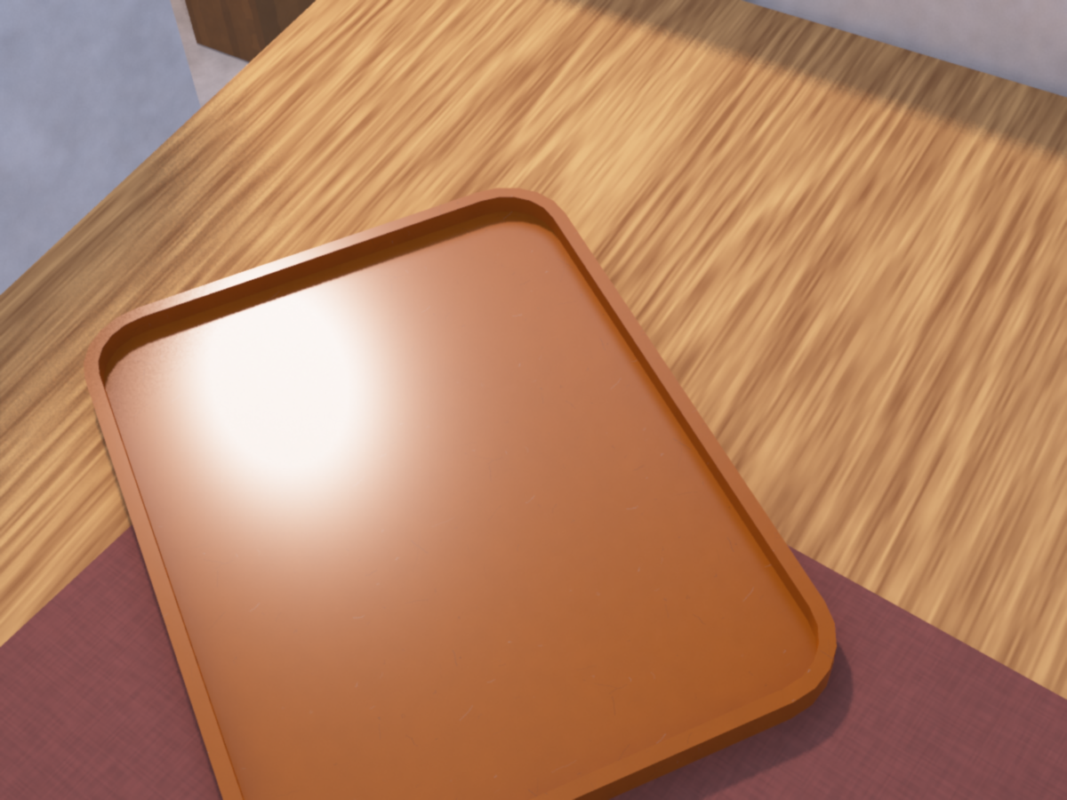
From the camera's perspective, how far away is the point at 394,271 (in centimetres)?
63.6

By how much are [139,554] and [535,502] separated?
147 mm

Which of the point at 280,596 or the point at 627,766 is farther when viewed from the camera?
the point at 280,596

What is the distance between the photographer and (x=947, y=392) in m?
0.584

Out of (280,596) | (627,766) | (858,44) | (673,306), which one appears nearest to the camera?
(627,766)

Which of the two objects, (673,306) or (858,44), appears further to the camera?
(858,44)

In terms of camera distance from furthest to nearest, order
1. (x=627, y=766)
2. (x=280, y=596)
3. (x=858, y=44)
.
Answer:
(x=858, y=44), (x=280, y=596), (x=627, y=766)

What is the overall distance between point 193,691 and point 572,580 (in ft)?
0.442

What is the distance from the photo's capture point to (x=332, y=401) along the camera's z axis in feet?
1.944

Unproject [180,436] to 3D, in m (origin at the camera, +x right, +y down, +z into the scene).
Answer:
(-0.137, 0.014, 0.585)

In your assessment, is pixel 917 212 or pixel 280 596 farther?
pixel 917 212

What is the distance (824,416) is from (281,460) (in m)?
0.208

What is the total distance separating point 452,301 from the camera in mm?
623

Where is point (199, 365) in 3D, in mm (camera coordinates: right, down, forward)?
(-134, -14, 608)

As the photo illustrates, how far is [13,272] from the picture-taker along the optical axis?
3.220ft

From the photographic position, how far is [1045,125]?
67.7cm

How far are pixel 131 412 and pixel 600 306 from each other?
0.192 m

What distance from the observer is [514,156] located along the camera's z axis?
2.243 feet

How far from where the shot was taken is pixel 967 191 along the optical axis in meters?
0.653

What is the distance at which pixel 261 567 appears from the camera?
21.46 inches

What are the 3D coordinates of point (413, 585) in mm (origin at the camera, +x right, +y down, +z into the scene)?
(-43, 66, 537)

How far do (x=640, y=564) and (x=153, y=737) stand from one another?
17.7cm

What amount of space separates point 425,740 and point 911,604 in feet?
0.571
